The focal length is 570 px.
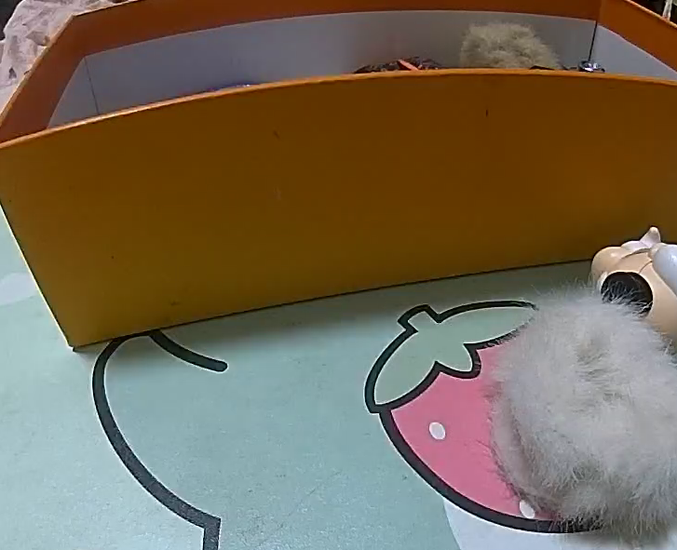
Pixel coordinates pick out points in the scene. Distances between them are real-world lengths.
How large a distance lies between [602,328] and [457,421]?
4.2cm

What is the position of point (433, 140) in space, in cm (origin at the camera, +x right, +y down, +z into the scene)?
(2.2, -3.3, 13.4)

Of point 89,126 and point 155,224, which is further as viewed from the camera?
point 155,224

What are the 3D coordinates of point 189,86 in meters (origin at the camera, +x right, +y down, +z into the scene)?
(-0.061, -0.082, 0.227)

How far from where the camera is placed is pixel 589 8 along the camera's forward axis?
0.792ft

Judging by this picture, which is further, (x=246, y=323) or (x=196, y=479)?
(x=246, y=323)

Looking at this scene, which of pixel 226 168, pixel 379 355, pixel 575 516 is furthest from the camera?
pixel 379 355

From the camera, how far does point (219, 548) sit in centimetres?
11.0

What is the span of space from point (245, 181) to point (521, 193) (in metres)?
0.074

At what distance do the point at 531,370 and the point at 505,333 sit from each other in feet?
0.140

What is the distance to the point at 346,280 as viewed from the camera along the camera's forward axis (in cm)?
16.2

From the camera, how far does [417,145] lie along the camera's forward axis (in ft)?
0.443

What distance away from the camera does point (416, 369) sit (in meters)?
0.146

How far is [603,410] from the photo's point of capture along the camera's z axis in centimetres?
10.3

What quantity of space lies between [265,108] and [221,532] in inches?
3.61

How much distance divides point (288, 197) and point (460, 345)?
0.198 feet

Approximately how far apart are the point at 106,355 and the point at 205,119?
2.95 inches

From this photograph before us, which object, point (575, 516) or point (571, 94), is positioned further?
point (571, 94)

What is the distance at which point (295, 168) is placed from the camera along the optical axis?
5.19 inches

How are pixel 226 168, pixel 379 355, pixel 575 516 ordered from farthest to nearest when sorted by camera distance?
pixel 379 355, pixel 226 168, pixel 575 516

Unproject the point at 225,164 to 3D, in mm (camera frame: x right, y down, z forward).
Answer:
(-25, -26, 126)

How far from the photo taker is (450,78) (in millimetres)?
123

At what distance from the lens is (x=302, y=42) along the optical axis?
0.756 ft
